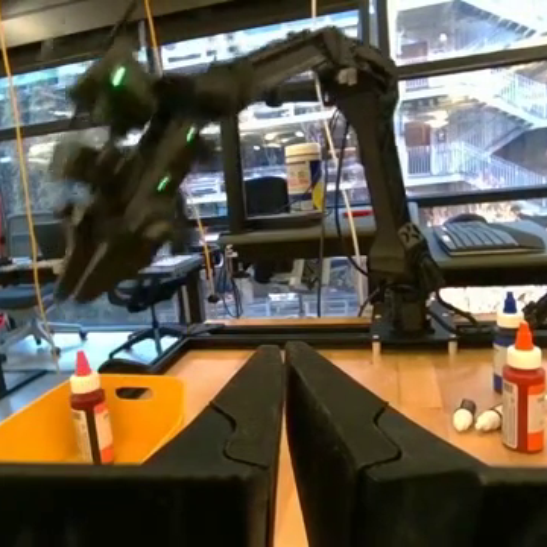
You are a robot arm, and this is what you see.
Going by the image alone, is the yellow bin at 31,439 on the right or the left of the red bottle at 524,374?
left
Determine if the red-capped bottle at 88,403 sits right or left of the red bottle at 524,374 in the picture.
left
